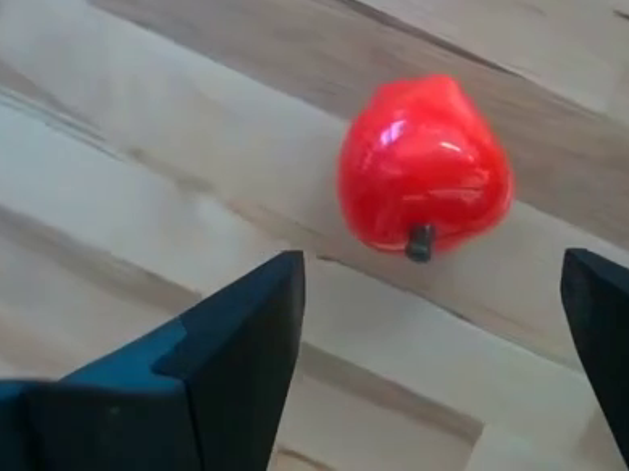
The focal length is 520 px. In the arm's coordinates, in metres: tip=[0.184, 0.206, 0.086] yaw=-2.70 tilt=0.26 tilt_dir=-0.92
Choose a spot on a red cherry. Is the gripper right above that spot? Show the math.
Red cherry: pixel (424, 178)
Where the gripper would land: (435, 230)
Error right in the picture: about -0.004 m
Error up in the picture: about 0.015 m
Picture right, in the arm's axes = (cos(yaw), sin(yaw)) = (cos(-2.70), sin(-2.70)) = (-0.904, -0.427)
Picture up, in the arm's axes = (-sin(yaw), cos(yaw)) = (0.427, -0.904)
Move = error right * picture right + error up * picture up = -0.004 * (-0.904, -0.427) + 0.015 * (0.427, -0.904) = (0.010, -0.012) m
New position = tip + move = (0.184, 0.206) + (0.010, -0.012) = (0.194, 0.194) m
Length of the move = sqrt(0.010^2 + (-0.012)^2) = 0.016 m
Lined up (within 0.02 m)? 0.016 < 0.02, so yes
